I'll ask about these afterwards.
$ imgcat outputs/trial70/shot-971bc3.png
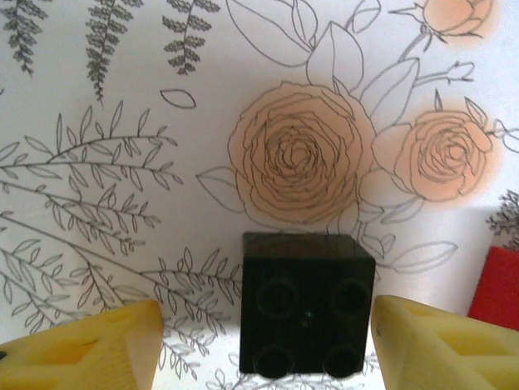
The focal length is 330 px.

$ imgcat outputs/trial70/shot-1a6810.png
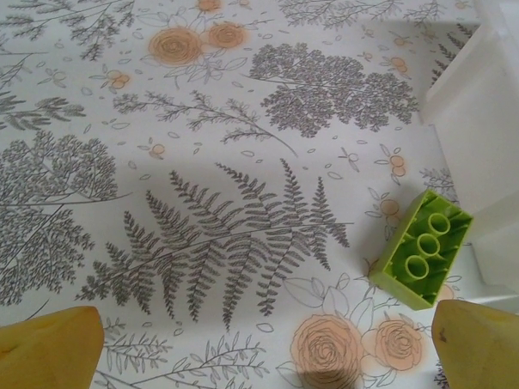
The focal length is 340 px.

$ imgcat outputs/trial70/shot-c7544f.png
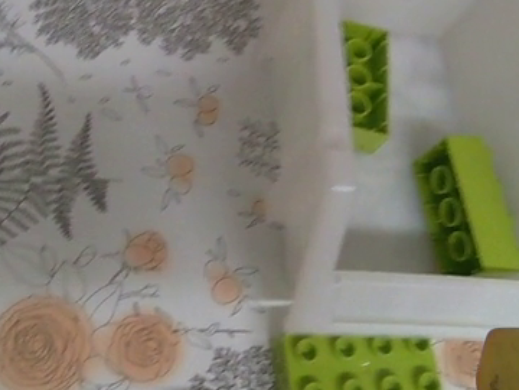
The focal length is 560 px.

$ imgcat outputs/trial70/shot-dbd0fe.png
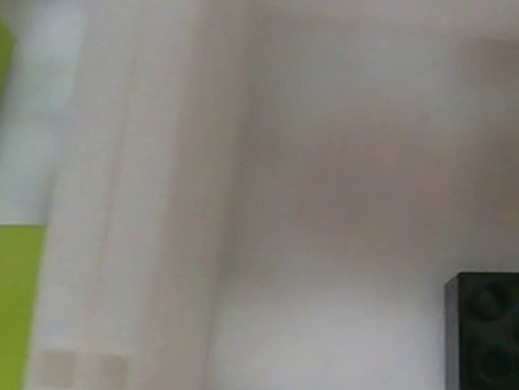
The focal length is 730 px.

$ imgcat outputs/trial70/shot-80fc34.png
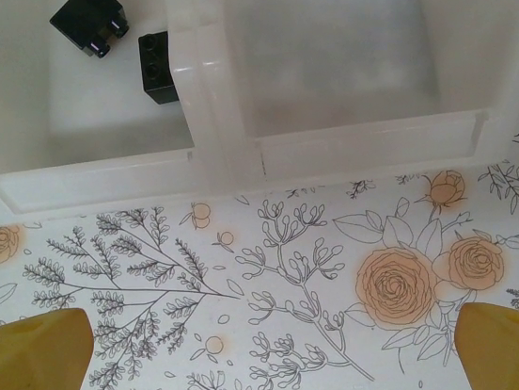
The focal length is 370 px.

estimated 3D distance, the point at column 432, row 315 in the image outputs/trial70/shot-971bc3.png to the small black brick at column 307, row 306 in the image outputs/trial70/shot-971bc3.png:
30 mm
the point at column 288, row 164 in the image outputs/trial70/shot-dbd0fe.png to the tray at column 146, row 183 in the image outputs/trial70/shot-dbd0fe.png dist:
83 mm
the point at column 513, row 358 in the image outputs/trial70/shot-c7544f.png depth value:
92 mm
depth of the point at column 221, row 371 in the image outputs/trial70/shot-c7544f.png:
235 mm
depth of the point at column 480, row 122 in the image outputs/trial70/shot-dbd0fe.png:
215 mm
